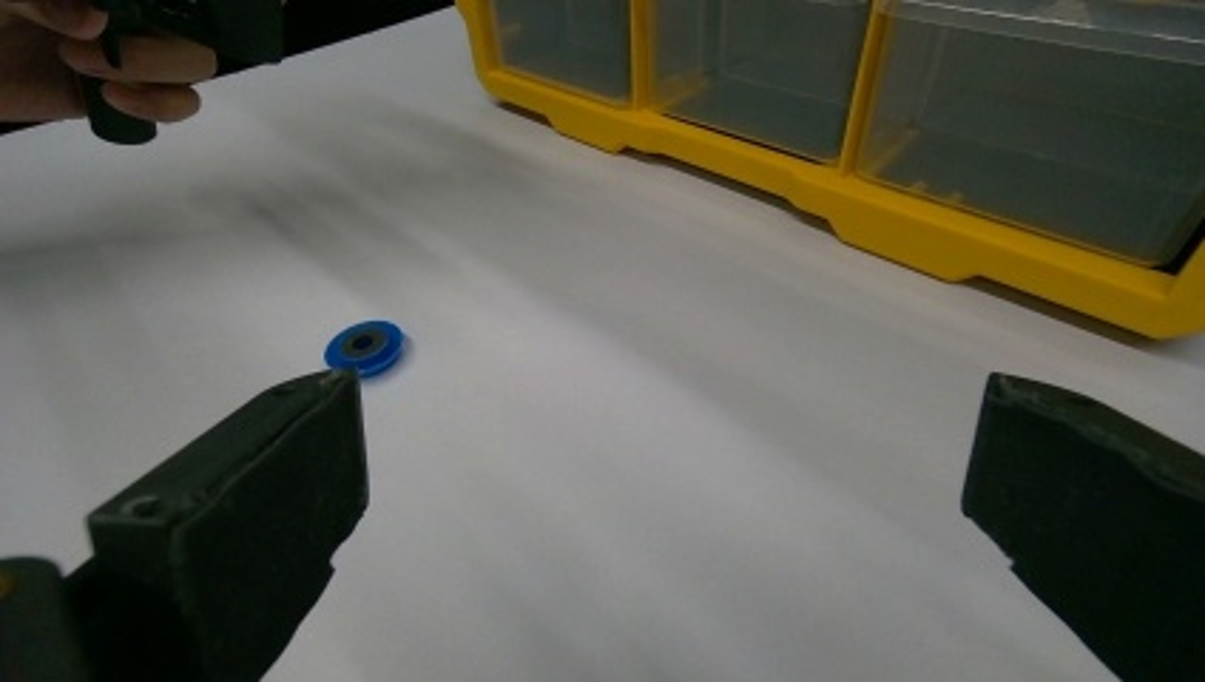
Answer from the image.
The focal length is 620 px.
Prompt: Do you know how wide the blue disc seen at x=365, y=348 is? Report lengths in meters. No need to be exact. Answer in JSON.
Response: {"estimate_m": 0.03}

